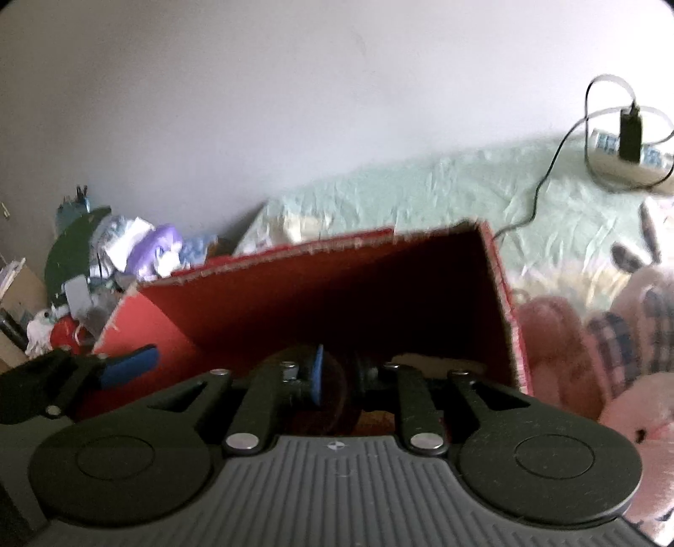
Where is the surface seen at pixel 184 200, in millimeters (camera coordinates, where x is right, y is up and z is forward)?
(-366, 173, 676)

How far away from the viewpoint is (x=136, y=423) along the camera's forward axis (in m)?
0.054

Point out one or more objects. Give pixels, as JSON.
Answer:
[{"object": "plaid cloth", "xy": [610, 341]}]

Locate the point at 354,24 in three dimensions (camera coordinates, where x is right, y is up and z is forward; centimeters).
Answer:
(2.7, 38.4, 37.4)

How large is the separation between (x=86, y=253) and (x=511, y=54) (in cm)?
87.8

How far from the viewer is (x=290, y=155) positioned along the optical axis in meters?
0.561

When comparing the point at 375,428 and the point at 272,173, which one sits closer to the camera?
the point at 375,428

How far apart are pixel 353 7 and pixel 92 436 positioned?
54.4 cm

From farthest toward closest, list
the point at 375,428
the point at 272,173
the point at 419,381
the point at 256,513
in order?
1. the point at 272,173
2. the point at 375,428
3. the point at 419,381
4. the point at 256,513

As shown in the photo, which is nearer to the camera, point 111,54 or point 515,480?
point 515,480

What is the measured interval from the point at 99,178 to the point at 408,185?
809 millimetres

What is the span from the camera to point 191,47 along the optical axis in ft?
1.383

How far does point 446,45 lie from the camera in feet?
1.216

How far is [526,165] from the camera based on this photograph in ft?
1.334

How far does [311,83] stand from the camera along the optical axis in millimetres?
458

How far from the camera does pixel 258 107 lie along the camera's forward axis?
50.0cm

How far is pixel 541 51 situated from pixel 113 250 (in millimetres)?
864

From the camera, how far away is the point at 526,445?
4.9 centimetres
